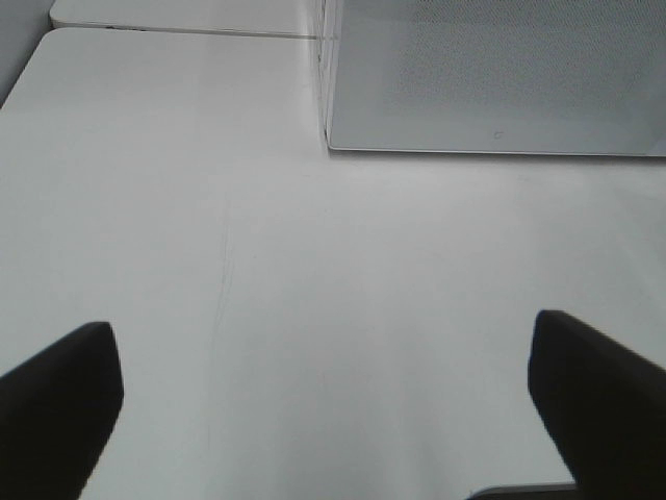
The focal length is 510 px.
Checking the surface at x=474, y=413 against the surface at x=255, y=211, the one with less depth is the surface at x=474, y=413.
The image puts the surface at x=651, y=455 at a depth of 8 centimetres.
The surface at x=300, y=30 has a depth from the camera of 69 centimetres.
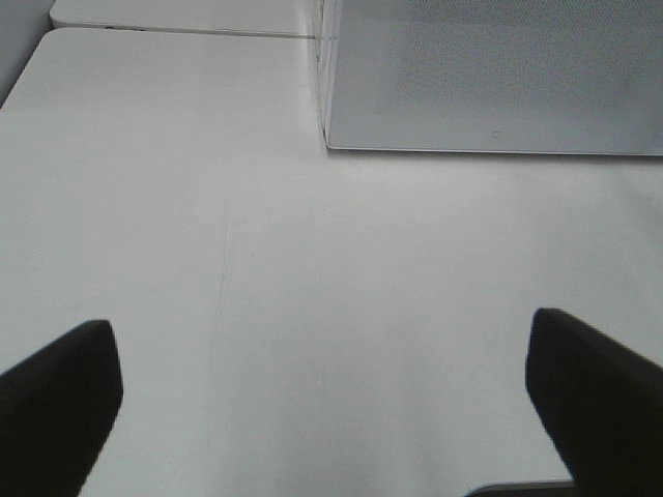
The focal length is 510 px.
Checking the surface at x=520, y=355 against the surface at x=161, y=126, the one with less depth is the surface at x=520, y=355.
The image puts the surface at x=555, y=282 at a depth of 44 centimetres.
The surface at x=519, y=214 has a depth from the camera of 49 centimetres.
